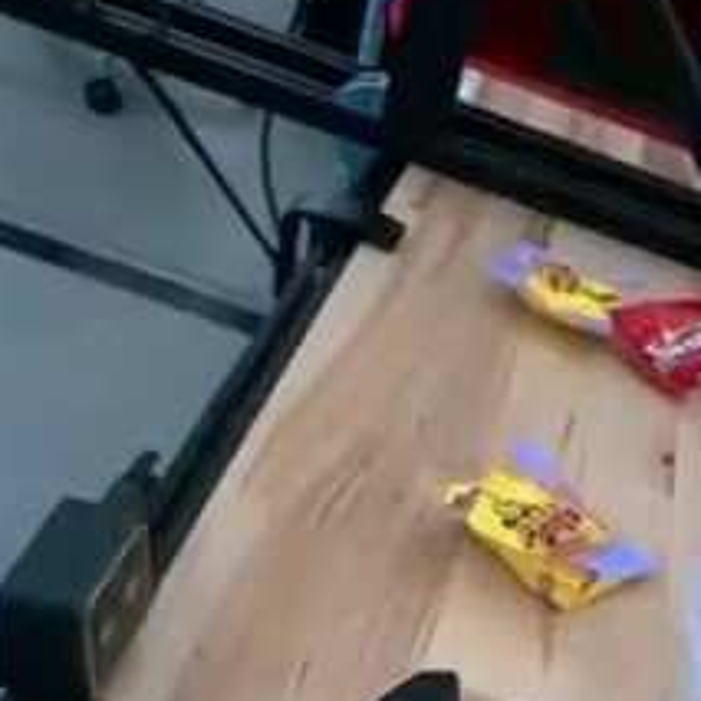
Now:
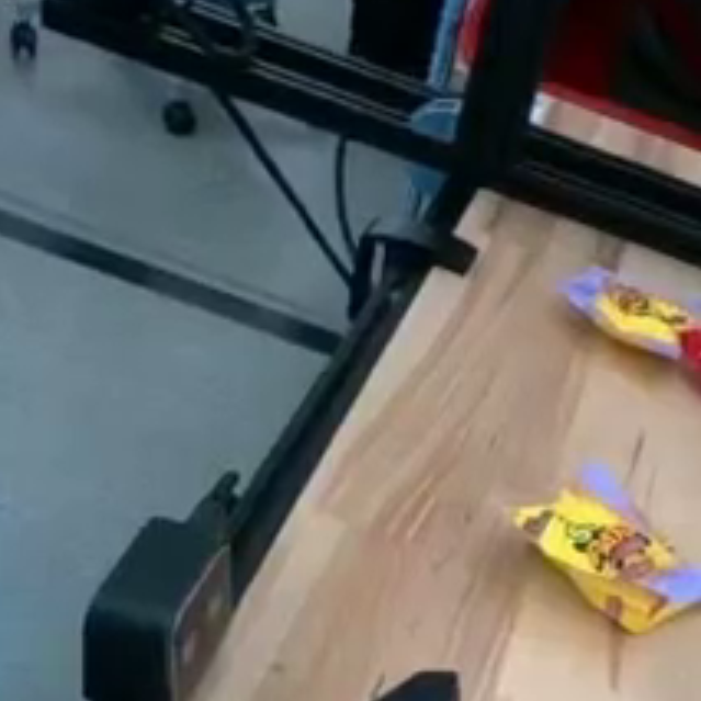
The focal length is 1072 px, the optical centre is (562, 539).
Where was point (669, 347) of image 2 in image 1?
[600, 324]
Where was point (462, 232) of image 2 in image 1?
[390, 208]
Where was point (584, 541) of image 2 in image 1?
[513, 518]
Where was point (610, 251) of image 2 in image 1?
[540, 229]
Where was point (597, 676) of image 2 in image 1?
[528, 653]
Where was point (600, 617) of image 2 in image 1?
[531, 594]
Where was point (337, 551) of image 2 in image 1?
[261, 531]
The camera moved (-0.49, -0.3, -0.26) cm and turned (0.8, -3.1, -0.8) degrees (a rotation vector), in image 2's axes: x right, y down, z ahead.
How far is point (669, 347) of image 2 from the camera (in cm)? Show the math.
In image 1: (600, 324)
Lens distortion: small
With the camera's turn undone = (600, 324) rotated by (-0.8, 3.1, 0.8) degrees = (661, 340)
Disparity in x = 661 - 669 = -8 px, too small to triangulate
Estimated depth ≈ 56.9 cm
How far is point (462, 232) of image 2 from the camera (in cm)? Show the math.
In image 1: (390, 208)
Lens distortion: small
With the camera's turn undone = (390, 208) rotated by (-0.8, 3.1, 0.8) degrees = (454, 225)
Disparity in x = 454 - 462 = -8 px, too small to triangulate
Estimated depth ≈ 61.4 cm
